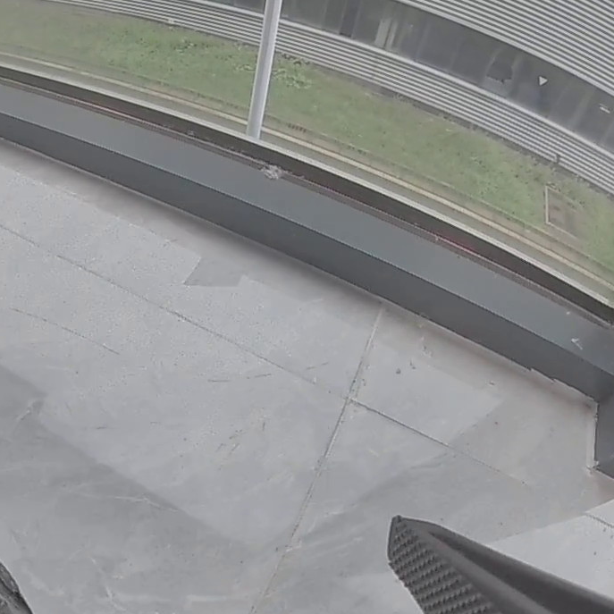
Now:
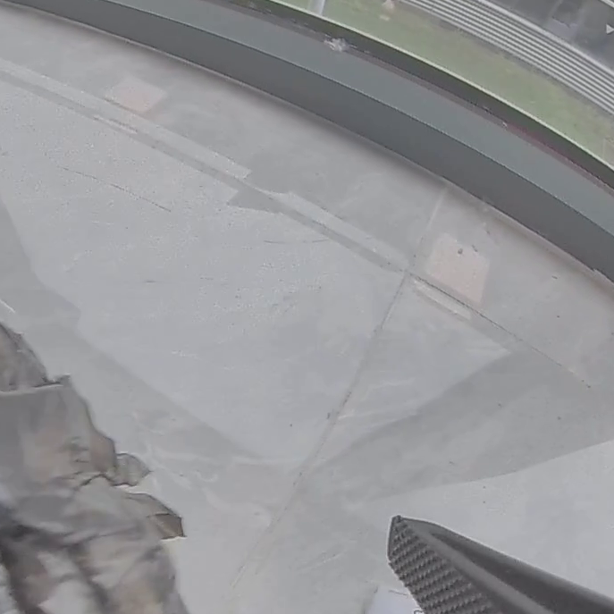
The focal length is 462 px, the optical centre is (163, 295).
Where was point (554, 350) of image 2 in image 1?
[493, 457]
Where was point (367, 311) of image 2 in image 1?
[310, 443]
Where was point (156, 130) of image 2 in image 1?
[104, 266]
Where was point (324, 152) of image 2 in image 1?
[266, 280]
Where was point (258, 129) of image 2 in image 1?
[202, 260]
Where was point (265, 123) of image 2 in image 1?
[209, 254]
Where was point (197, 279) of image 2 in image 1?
[147, 423]
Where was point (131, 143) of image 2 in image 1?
[81, 281]
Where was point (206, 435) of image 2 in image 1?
[162, 577]
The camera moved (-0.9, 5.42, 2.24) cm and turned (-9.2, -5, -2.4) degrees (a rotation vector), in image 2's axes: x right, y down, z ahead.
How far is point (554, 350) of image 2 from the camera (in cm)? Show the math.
In image 1: (493, 457)
Lens distortion: too large to triangulate
Estimated depth ≈ 31.1 cm
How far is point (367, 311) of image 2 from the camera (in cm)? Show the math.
In image 1: (310, 443)
Lens distortion: too large to triangulate
Estimated depth ≈ 33.0 cm
